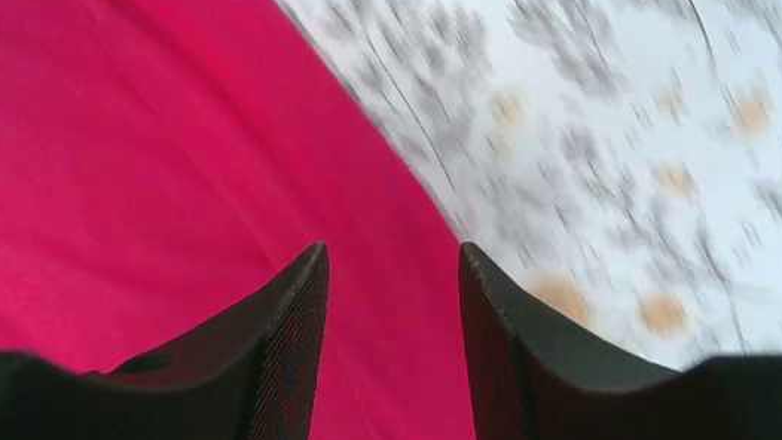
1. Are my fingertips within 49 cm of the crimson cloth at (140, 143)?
yes
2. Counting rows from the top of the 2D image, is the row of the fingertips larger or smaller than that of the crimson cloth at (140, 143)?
larger
